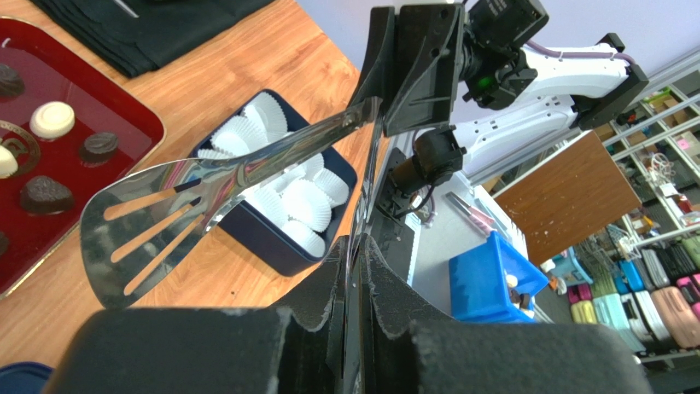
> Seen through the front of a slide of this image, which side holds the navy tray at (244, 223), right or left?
left
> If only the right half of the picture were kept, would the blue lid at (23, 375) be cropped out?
yes
